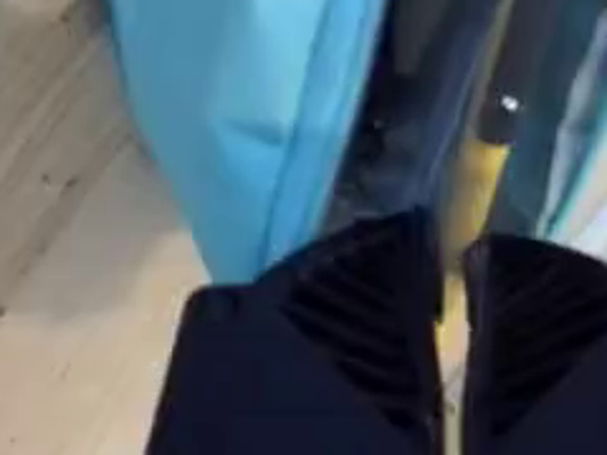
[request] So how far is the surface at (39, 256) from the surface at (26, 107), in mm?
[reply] 48 mm
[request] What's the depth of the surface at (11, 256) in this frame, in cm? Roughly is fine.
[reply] 28 cm
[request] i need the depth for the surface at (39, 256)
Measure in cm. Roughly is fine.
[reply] 28 cm
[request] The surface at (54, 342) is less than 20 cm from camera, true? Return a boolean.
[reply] false
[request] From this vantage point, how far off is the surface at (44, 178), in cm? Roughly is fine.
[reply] 27 cm
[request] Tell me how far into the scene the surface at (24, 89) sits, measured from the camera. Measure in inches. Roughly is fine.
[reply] 10 in
